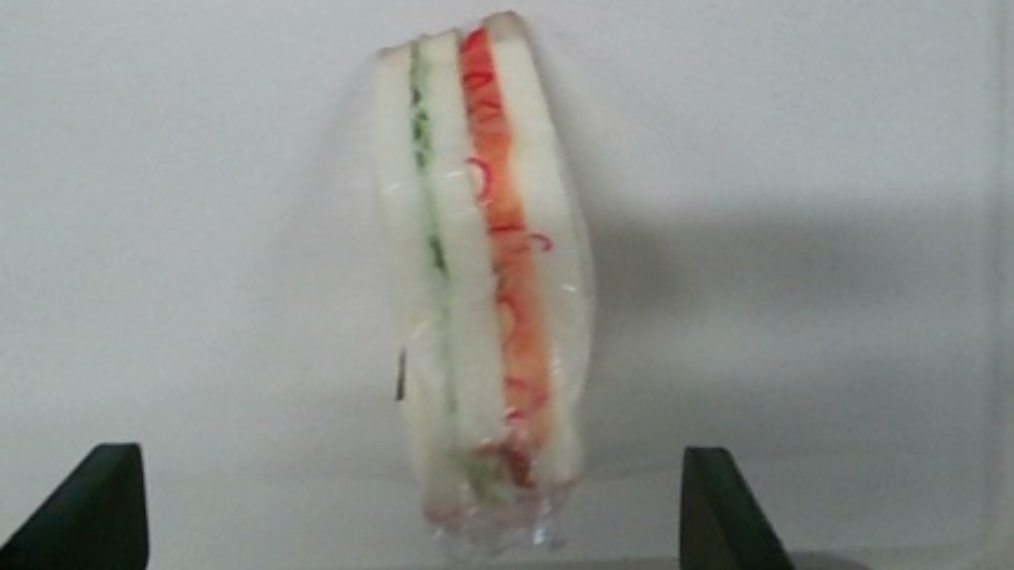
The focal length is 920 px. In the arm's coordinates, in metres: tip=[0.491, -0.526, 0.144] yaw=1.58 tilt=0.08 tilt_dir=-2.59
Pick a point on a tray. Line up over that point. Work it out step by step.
Tray: pixel (83, 62)
Spot straight below the gripper: (446, 361)
Offset right in the image ≈ -0.124 m
Offset up in the image ≈ 0.074 m
Image right, in the arm's axes = (cos(yaw), sin(yaw)) = (cos(1.58), sin(1.58)) = (-0.009, 1.000)
Image up, in the arm's axes = (-sin(yaw), cos(yaw)) = (-1.000, -0.009)
Move = offset right × image right + offset up × image up = -0.124 × (-0.009, 1.000) + 0.074 × (-1.000, -0.009) = (-0.073, -0.125) m
New position = tip + move = (0.491, -0.526) + (-0.073, -0.125) = (0.418, -0.651) m
Distance to move = √((-0.073)² + (-0.125)²) = 0.145 m
Lined up before the move (within 0.02 m)? 0.145 ≥ 0.02, so no
